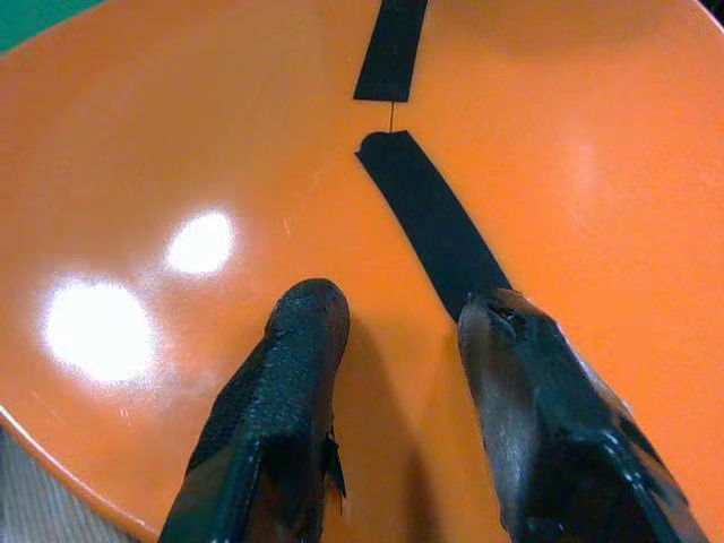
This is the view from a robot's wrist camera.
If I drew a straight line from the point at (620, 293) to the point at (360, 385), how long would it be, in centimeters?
Just about 7 centimeters.
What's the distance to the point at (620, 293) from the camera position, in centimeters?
12 centimeters.
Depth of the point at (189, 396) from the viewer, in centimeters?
I'd say 10 centimeters.
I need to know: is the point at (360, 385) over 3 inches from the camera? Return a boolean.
true
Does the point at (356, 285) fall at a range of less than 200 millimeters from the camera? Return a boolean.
true
